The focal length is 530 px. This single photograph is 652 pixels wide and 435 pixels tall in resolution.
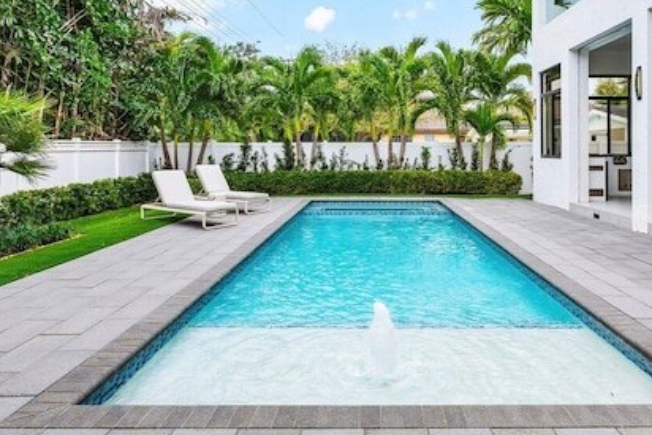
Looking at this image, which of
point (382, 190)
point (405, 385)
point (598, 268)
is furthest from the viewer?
point (382, 190)

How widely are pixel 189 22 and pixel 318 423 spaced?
2277 centimetres

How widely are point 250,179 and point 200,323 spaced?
11841mm

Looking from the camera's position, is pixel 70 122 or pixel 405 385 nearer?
pixel 405 385

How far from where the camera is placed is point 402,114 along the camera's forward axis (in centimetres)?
1624

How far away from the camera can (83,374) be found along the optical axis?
143 inches

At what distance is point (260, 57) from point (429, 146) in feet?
20.7

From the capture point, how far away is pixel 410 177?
54.1 ft

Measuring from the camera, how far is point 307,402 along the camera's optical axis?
3.65 meters

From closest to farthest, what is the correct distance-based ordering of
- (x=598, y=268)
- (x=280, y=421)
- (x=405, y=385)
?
(x=280, y=421) → (x=405, y=385) → (x=598, y=268)

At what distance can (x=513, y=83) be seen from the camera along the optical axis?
52.8 feet

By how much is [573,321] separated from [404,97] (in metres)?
12.0

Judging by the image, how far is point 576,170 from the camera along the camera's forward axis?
38.4 feet

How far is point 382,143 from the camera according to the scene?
731 inches

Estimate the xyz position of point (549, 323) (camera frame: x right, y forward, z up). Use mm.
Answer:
(2124, 4934, -998)

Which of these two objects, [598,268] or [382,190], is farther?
[382,190]

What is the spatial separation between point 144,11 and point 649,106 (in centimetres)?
1713

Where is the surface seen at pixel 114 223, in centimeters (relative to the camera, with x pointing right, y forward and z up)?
(-415, 1106, -9)

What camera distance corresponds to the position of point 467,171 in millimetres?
16448

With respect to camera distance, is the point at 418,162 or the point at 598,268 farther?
the point at 418,162

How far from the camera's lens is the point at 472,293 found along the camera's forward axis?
6246 millimetres

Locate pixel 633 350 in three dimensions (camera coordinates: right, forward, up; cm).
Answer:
(226, 379, -97)

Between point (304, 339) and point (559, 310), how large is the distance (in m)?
2.56
